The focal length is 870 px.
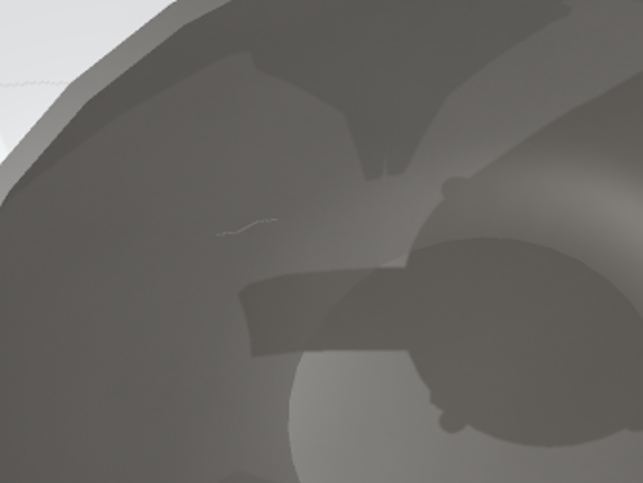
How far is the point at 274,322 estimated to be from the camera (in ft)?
0.575

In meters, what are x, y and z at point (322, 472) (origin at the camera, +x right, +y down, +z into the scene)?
(0.000, 0.049, 0.183)

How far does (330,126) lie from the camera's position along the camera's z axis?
150mm

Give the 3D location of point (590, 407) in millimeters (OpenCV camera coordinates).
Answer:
(57, 35, 178)

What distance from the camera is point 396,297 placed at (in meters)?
0.175

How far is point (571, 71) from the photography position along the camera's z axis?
14.4 centimetres

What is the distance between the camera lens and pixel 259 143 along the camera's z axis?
147mm

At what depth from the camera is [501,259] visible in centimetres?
17.3

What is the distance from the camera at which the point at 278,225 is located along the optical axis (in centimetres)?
16.4

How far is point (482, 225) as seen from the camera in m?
0.171
